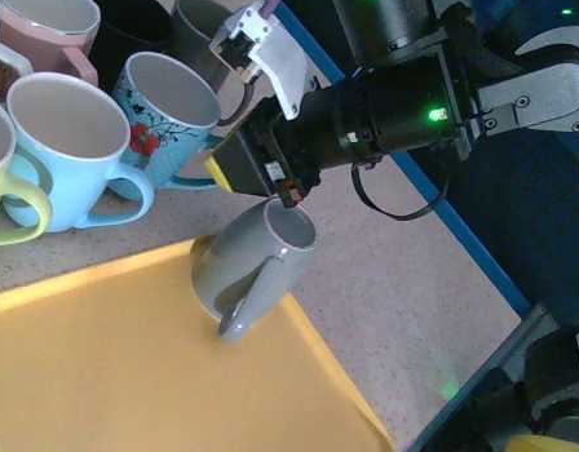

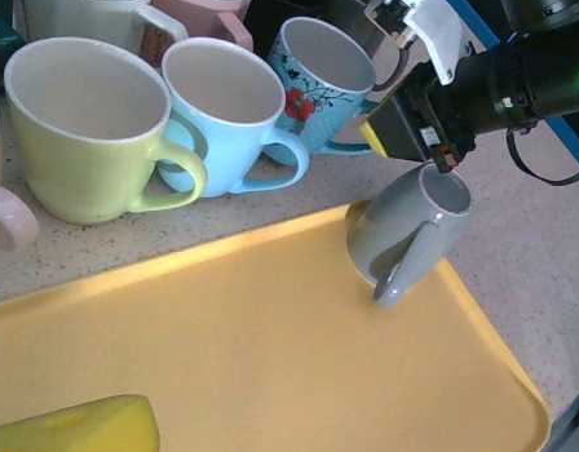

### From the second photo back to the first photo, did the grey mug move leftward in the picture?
yes

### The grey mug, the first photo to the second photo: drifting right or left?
right

